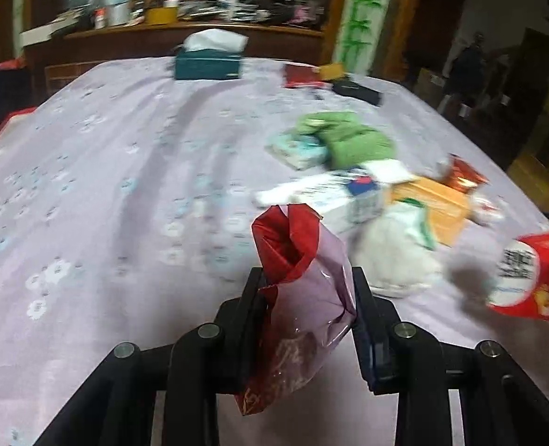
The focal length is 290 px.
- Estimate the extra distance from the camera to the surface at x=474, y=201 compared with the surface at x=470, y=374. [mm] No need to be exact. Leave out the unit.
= 207
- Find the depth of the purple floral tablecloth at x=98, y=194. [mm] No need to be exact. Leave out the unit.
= 254
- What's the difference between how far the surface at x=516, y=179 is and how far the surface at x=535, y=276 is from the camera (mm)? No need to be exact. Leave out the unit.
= 1434
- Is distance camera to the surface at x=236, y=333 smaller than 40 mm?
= no
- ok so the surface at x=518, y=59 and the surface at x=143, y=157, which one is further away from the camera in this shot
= surface at x=518, y=59
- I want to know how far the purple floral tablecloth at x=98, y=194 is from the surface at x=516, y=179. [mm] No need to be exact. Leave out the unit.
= 2383
